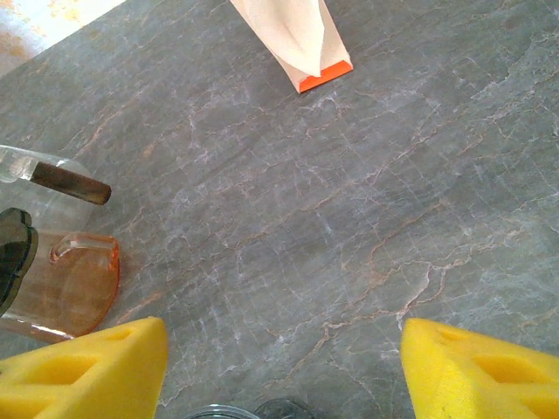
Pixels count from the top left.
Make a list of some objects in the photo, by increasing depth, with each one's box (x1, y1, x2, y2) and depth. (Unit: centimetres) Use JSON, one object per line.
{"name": "orange glass mug", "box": [0, 208, 120, 343], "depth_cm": 26.4}
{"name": "beige paper bag", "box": [231, 0, 353, 93], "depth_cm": 27.5}
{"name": "clear glass teapot", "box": [0, 145, 111, 230], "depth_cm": 42.2}

